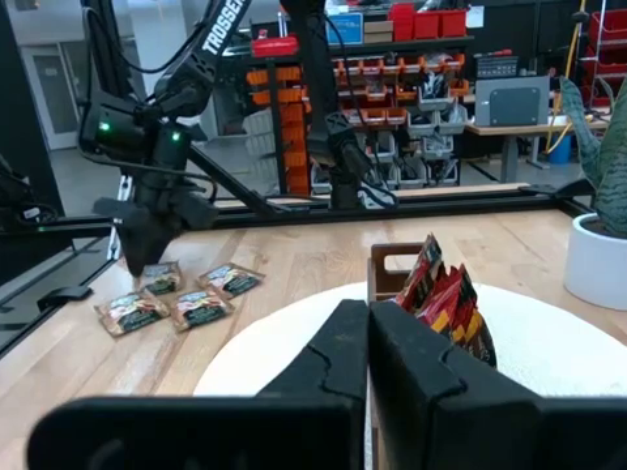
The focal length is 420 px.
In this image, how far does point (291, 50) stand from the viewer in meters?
2.42

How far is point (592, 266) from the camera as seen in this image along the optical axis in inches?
16.76

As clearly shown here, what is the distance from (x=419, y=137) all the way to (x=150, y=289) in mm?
2402

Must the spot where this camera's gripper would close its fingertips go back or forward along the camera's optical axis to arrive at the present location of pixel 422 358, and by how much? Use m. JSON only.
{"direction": "back", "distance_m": 0.039}

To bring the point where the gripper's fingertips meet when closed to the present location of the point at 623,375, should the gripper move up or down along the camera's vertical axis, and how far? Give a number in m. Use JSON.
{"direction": "down", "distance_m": 0.093}

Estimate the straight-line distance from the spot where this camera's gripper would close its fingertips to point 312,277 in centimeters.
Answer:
44.2

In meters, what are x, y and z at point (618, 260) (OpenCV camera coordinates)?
(0.298, 0.025, 0.405)

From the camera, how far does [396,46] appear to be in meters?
2.40

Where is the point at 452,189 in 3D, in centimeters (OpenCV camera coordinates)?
(27.6, -8.9, 83.8)

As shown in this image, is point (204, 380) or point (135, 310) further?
point (135, 310)

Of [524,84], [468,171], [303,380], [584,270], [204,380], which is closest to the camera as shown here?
[303,380]

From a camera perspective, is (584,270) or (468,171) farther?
(468,171)

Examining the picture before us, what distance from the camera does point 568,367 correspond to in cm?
34.3

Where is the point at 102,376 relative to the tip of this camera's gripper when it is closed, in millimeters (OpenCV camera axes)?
(-208, 112, 286)

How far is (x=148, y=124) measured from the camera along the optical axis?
539 millimetres

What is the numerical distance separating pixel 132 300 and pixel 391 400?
1.654 ft

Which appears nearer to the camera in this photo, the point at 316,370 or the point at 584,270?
the point at 316,370

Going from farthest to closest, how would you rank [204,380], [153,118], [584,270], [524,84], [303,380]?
[524,84]
[153,118]
[584,270]
[204,380]
[303,380]

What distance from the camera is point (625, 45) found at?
3.07 m

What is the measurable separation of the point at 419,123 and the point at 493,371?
109.74 inches

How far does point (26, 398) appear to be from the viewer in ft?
1.23

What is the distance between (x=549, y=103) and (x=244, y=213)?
7.112ft

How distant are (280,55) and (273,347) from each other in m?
2.35

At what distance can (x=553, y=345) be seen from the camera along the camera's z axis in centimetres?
37.1

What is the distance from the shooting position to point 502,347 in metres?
0.38

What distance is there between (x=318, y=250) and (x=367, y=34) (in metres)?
2.10

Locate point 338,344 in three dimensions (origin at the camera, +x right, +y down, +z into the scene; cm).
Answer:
(0.5, 2.0, 7.6)
